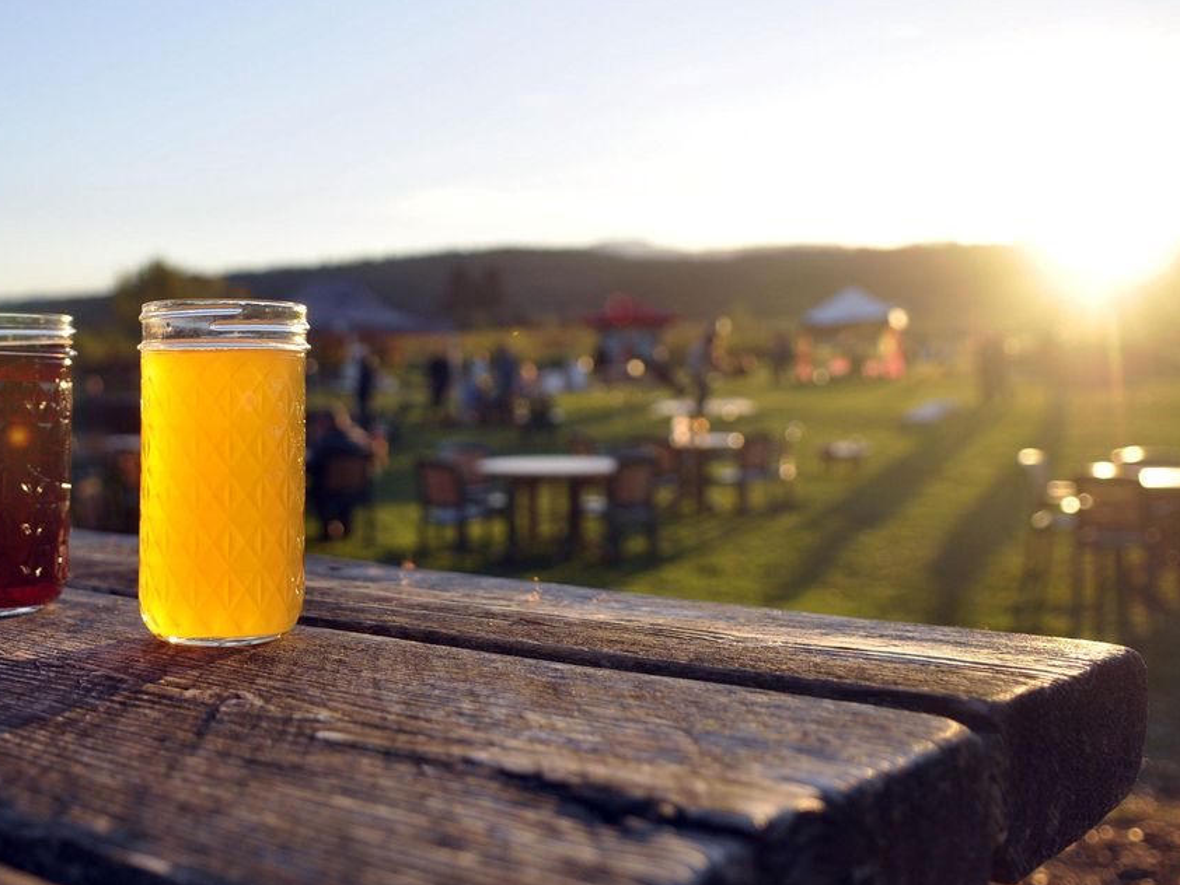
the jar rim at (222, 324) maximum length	7 centimeters
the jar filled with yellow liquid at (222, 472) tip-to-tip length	14 centimeters
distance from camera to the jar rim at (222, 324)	70 centimeters
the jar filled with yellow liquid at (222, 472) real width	6 centimeters
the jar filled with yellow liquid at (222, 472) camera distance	70 centimeters
